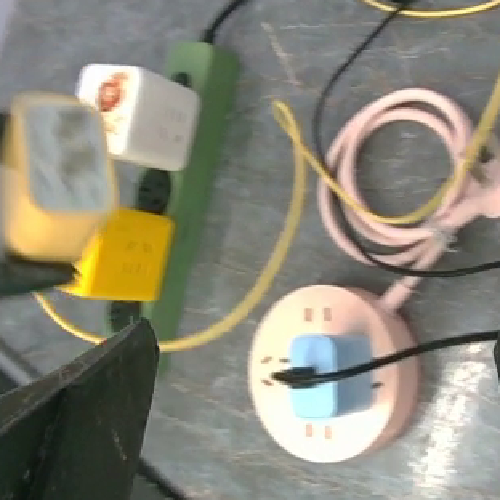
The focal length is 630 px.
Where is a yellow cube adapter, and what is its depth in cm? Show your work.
Position in the image: (58, 183)
Edges: (59, 95), (59, 260)
Size in pixels = 260 − 95 = 165 px
True size ≈ 5.1 cm
Distance = focal length × true size / size in pixels = 630 × 5.1 / 165 = 19.5 cm
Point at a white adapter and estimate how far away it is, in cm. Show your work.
Position in the image: (151, 112)
Edges: (81, 99), (195, 132)
Size in pixels = √((195 − 81)² + (132 − 99)²) = 119 px
True size ≈ 7.4 cm
Distance = focal length × true size / size in pixels = 630 × 7.4 / 119 = 39.2 cm
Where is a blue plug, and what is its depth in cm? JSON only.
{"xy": [314, 351], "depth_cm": 31.2}
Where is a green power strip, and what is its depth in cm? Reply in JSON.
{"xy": [212, 68], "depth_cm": 43.8}
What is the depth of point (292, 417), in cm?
36.4
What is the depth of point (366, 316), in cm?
34.7
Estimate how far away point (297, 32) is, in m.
0.43
